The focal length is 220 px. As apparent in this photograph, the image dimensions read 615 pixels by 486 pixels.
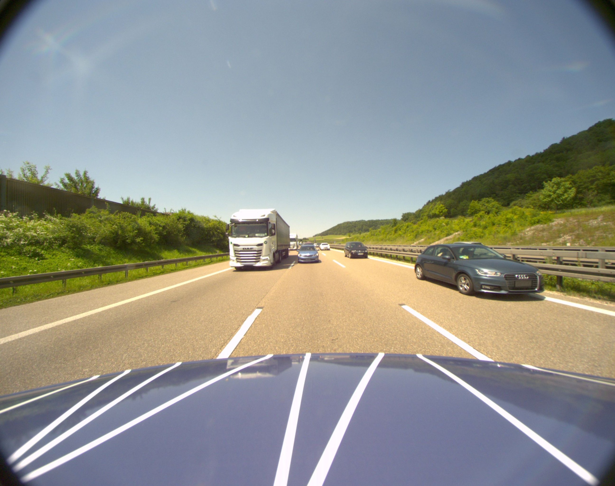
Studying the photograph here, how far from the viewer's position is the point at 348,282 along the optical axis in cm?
907

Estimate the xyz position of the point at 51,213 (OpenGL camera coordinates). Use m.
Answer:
(-16.63, 2.07, -13.96)

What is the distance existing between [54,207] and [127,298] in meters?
13.4

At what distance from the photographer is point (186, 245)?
23.6 m

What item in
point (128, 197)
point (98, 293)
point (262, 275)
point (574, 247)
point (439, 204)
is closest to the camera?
point (98, 293)

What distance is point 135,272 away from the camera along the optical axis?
11.5m

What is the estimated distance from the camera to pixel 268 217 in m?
13.2

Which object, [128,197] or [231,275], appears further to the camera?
[128,197]

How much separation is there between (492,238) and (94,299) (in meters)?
48.5

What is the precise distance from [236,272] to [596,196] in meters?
106

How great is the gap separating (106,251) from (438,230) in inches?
2694

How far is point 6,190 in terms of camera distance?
11.9m

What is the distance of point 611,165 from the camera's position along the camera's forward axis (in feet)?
209

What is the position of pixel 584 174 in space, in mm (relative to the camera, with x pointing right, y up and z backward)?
(86979, 22289, -67966)

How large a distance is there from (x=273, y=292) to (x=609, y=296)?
9.30 metres

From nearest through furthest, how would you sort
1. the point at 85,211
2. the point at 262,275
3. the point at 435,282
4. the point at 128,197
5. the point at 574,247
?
1. the point at 435,282
2. the point at 262,275
3. the point at 85,211
4. the point at 574,247
5. the point at 128,197

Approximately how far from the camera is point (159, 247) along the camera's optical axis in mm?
19201

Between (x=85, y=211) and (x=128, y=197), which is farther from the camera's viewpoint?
(x=128, y=197)

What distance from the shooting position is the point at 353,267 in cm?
1400

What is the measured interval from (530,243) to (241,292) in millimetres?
38625

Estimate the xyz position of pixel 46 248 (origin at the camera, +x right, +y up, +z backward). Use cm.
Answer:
(-1317, -16, -1086)

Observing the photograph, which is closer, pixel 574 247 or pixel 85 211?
pixel 85 211

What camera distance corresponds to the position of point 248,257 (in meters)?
12.5
